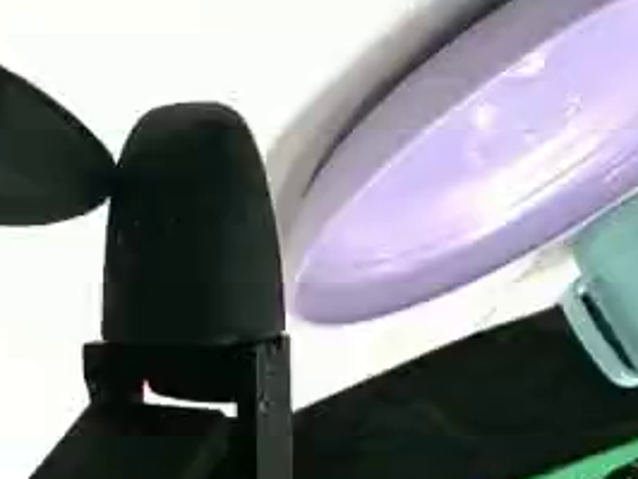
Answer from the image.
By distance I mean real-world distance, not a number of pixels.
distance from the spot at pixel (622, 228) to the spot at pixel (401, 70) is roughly 30.3 centimetres
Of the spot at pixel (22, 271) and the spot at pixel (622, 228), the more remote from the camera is the spot at pixel (622, 228).
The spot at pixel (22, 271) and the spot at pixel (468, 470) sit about 75.9 centimetres from each other.
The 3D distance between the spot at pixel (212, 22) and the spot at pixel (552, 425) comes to 86.7 centimetres.
